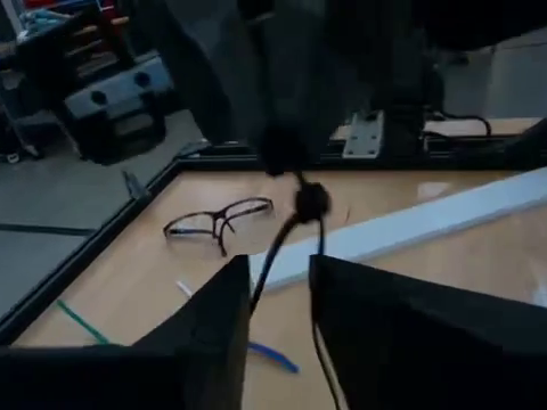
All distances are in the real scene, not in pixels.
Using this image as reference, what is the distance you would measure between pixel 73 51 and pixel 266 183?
428 millimetres

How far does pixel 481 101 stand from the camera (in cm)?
266.7

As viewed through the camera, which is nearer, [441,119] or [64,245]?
[441,119]

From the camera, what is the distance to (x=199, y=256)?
429 mm

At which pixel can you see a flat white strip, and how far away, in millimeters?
(430, 216), 427 millimeters

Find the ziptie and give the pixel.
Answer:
[284,232]

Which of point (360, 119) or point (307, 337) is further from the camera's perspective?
point (360, 119)

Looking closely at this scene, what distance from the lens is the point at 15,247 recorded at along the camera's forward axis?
2.037 meters

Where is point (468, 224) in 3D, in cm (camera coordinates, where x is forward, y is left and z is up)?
(41.2, -21.1, -2.2)

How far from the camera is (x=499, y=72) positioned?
10.200 feet

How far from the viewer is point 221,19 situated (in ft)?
0.315

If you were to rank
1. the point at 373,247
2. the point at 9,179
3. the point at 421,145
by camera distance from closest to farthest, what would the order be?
the point at 373,247 → the point at 421,145 → the point at 9,179

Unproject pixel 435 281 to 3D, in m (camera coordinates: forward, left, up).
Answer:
(0.351, -0.150, -0.072)

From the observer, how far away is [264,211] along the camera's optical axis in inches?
19.41

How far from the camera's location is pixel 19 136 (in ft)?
10.409

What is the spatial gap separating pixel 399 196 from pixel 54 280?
0.427 m

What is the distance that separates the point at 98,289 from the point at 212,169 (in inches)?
11.20

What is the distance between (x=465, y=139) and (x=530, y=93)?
2.637m

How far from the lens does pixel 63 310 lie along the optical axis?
0.380m
